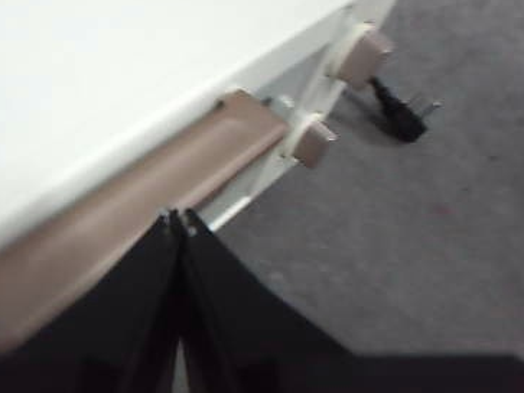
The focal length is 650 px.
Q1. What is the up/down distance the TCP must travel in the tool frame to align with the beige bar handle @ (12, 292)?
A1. 2.0 inches down

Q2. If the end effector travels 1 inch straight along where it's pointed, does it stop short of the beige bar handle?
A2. Yep

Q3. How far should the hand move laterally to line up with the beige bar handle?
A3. 2.0 inches to the left

